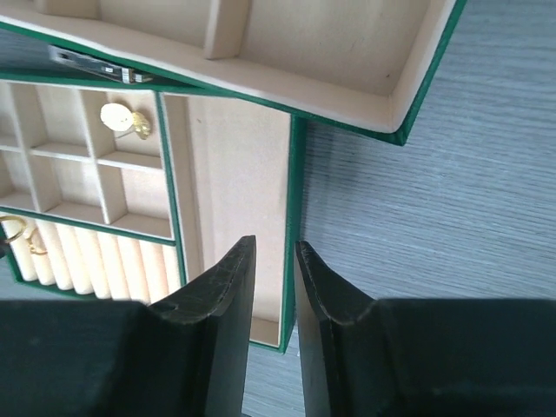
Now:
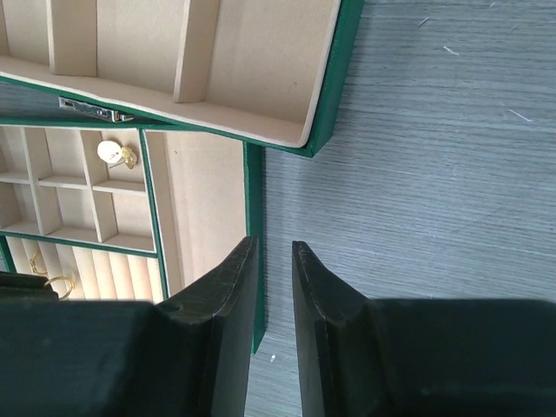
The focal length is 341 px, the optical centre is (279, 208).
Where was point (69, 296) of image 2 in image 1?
[72, 282]
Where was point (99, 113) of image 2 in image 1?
[107, 70]
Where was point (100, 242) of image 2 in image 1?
[107, 224]
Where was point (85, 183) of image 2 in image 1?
[88, 155]
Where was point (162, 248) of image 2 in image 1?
[181, 235]
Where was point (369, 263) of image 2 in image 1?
[426, 262]
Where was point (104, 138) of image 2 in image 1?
[110, 100]
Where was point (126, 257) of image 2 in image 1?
[138, 242]
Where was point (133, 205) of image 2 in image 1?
[145, 182]
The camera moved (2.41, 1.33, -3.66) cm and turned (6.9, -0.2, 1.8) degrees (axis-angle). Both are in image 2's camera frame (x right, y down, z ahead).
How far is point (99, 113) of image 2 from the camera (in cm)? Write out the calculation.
Match in image 1: (107, 70)
Lens distortion: small
Corrected for the turn = (107, 70) rotated by (-6.9, 0.2, -1.8) degrees = (112, 121)
Disparity in x = 112 − 99 = 13 px
Pixels from centre = 112 − 279 = -167 px
Depth = (focal length × move right − pixels from centre × move ahead) ÷ disparity = (341 × 2.41 − (-167) × (-3.66)) ÷ 13 = (821.81 − 611.22) ÷ 13 = 210.59 ÷ 13 = 16.2 cm
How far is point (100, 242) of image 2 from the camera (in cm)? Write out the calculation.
Match in image 1: (107, 224)
Lens distortion: small
Corrected for the turn = (107, 224) rotated by (-6.9, 0.2, -1.8) degrees = (107, 271)
Disparity in y = 271 − 242 = 29 px
Pixels from centre = 271 − 208 = 63 px
Depth = (focal length × move down − pixels from centre × move ahead) ÷ disparity = (341 × 1.33 − 63 × (-3.66)) ÷ 29 = (453.53 − (-230.58)) ÷ 29 = 684.11 ÷ 29 = 23.6 cm
